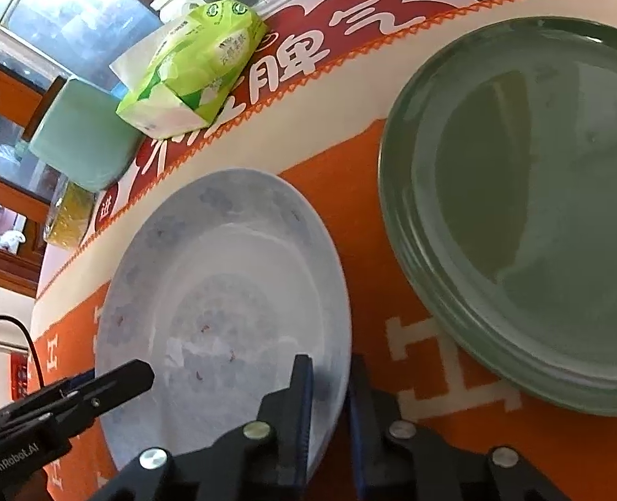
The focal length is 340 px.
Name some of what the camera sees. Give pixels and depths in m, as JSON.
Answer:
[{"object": "round dark green plate", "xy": [572, 211], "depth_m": 0.094}]

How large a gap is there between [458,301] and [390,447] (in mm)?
53

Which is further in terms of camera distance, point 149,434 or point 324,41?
point 324,41

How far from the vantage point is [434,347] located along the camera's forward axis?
0.111m

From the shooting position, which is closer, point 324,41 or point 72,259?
point 324,41

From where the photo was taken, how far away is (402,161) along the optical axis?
12.6 cm

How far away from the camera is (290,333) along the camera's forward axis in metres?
0.133

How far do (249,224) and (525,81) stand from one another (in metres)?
0.149

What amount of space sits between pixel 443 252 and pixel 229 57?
24.3 cm

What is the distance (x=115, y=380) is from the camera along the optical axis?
5.89 inches

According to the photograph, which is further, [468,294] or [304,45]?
[304,45]

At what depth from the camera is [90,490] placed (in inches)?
7.81

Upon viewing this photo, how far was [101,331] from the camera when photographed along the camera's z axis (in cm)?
18.1

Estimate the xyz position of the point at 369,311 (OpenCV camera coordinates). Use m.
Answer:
(0.024, 0.024, 0.129)

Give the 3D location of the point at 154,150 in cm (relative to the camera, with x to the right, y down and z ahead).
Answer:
(-15.8, -10.5, 30.9)

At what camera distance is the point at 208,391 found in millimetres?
149

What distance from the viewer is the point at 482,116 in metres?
0.122

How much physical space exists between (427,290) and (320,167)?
0.312 feet
